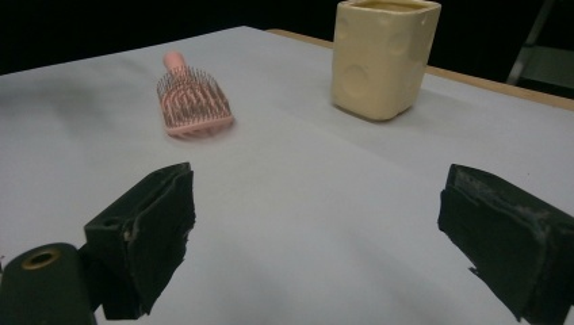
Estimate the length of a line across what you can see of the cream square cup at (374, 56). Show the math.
Real size ≈ 9.6 cm
Opposite edges: (333, 52), (426, 63)
Apparent size = √((426 - 333)² + (63 - 52)²) = 94 px
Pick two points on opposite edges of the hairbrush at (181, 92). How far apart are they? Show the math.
Real size ≈ 6.8 cm
Opposite edges: (158, 98), (216, 85)
Apparent size = √((216 - 158)² + (98 - 85)²) = 59 px
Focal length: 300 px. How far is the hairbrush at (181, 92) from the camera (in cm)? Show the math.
Depth = focal length × real size / apparent size = 300 × 6.8 / 59 = 34.6 cm
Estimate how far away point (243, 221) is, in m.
0.209
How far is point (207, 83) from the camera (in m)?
0.353
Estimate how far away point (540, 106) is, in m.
0.346
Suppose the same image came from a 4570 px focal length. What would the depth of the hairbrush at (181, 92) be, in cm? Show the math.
Depth = focal length × real size / apparent size = 4570 × 6.8 / 59 = 526.7 cm
